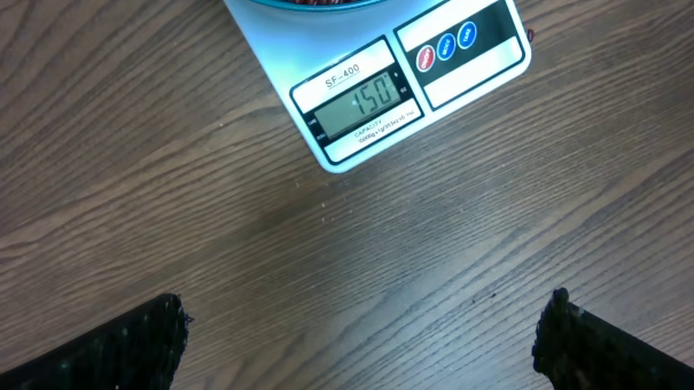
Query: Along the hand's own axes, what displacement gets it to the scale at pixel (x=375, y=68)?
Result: Right by 0.2 inches, up by 1.4 inches, forward by 6.6 inches.
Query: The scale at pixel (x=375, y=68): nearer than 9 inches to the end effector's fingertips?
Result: Yes.
